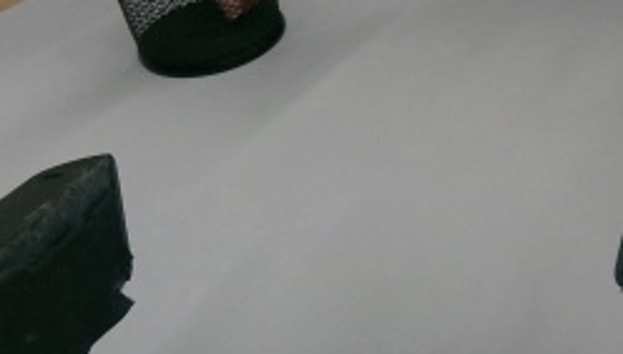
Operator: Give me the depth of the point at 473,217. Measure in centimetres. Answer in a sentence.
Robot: The estimated depth of the point at 473,217 from the camera is 18.3 cm.
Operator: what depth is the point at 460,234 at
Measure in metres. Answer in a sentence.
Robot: Along the camera's viewing axis, the point at 460,234 is 0.178 m out.
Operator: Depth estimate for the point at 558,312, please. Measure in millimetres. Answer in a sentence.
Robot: The point at 558,312 lies at roughly 150 mm from the camera.
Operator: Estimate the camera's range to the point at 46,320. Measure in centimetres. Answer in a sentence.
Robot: The distance from the camera to the point at 46,320 is 7.4 cm.
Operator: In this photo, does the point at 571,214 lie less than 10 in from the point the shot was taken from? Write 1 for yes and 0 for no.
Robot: 1
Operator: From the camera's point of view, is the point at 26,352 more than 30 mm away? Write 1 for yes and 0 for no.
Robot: 1
